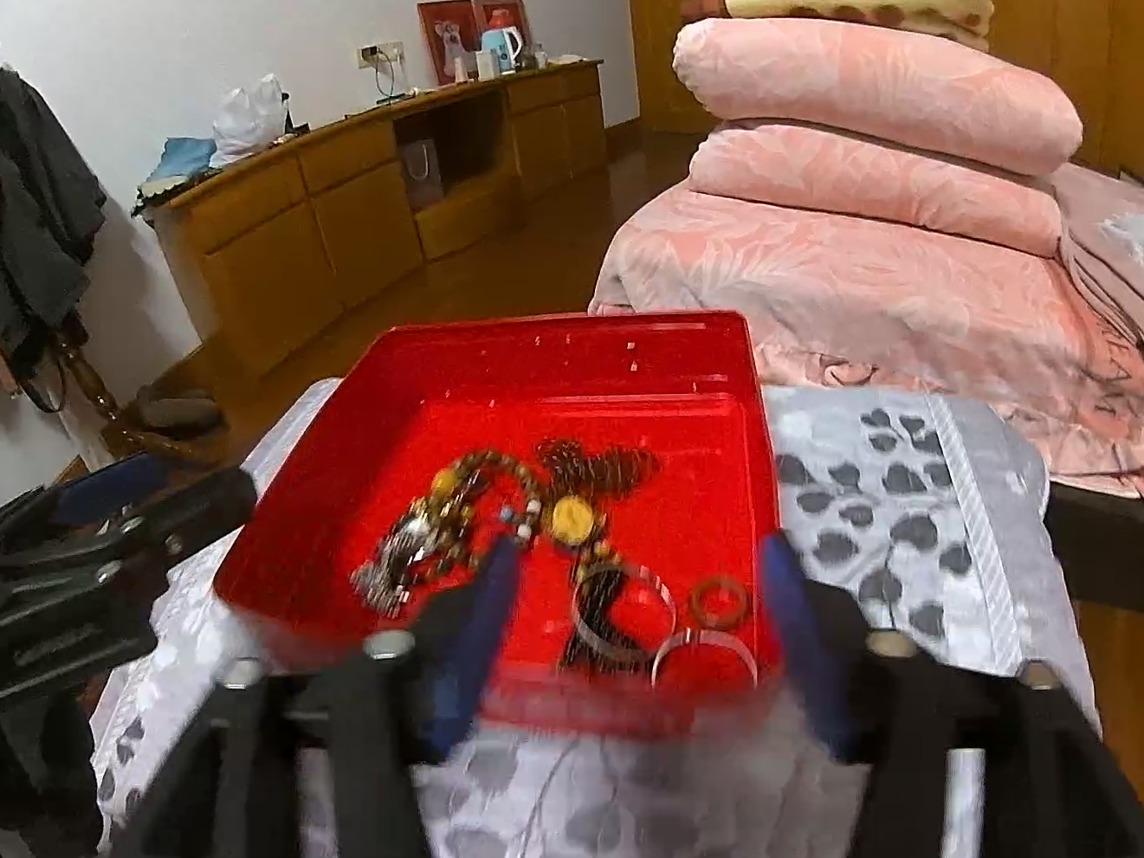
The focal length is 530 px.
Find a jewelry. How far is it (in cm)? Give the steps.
Position in the image: (714, 621)
Edge pixels: (688, 603), (749, 603)
Size in pixels = 749 - 688 = 61 px
Physical size ≈ 2.8 cm
Distance from the camera = focal length * physical size / size in pixels = 530 * 2.8 / 61 = 24.3 cm
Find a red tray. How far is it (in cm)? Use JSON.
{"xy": [670, 386], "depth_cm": 35.4}
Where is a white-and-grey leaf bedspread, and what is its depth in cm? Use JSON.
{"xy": [578, 851], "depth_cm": 15.4}
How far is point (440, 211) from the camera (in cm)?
173.3
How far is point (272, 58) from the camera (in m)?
1.26
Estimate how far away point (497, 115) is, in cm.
190.4
